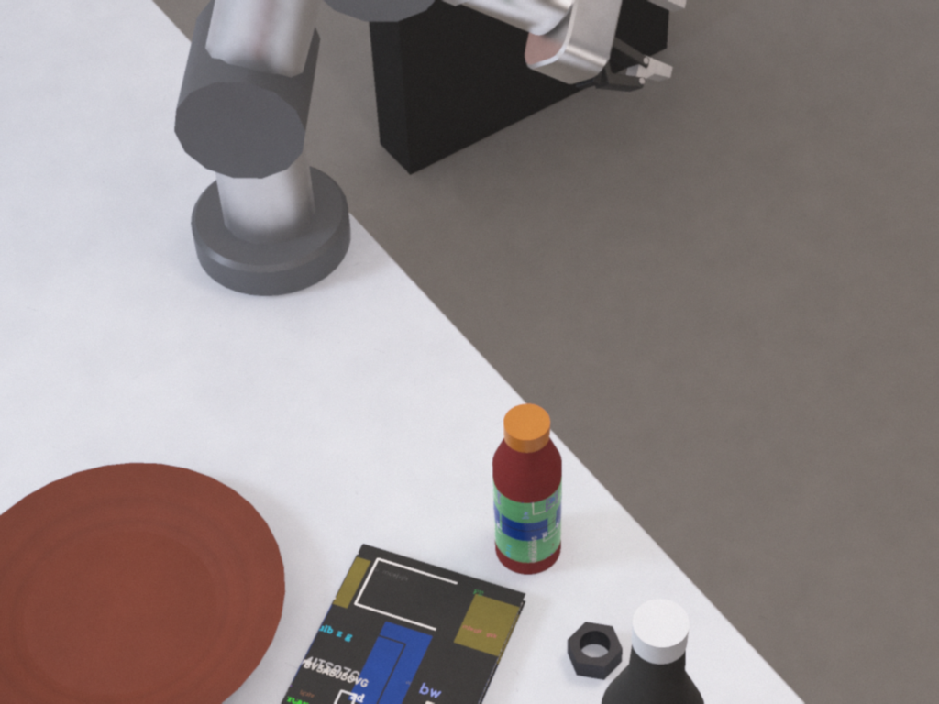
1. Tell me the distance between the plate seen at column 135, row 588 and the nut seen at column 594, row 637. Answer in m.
0.32
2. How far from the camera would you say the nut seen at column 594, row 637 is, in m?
1.24
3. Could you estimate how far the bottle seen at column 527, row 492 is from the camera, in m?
1.21
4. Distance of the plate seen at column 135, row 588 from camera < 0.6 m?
nope
